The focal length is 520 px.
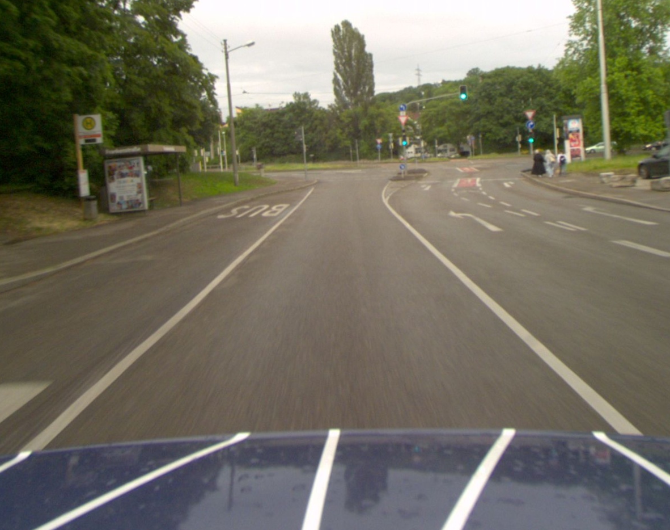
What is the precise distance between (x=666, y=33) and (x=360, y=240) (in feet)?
141

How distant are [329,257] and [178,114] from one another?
22302 millimetres

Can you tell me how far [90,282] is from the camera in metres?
8.71

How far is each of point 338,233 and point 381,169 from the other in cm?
3649

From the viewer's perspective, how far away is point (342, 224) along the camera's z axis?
46.3 ft

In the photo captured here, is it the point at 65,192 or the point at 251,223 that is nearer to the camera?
the point at 251,223

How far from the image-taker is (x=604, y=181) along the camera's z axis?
21.8 meters

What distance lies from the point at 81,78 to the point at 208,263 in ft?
32.4

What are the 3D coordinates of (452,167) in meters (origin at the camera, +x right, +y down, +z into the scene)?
(10.59, -8.88, 45.90)

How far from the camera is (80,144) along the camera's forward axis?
15938 mm

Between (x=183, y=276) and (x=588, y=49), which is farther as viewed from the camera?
(x=588, y=49)

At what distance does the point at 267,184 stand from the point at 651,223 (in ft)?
94.4

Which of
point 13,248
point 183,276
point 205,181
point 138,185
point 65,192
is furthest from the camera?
point 205,181

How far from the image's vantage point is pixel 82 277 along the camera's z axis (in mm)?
9062

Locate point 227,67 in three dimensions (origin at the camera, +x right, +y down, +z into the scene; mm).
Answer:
(-7067, -12901, 32118)

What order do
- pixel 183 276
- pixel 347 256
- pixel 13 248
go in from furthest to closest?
pixel 13 248 → pixel 347 256 → pixel 183 276

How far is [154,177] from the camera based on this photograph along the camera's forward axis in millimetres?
25921

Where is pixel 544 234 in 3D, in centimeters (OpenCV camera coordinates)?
(436, -68, 1079)

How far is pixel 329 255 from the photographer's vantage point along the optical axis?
32.0ft

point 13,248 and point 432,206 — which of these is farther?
point 432,206

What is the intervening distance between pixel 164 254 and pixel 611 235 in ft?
29.8

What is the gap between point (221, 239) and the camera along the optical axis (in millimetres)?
12918

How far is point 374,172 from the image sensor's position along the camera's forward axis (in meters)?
44.7
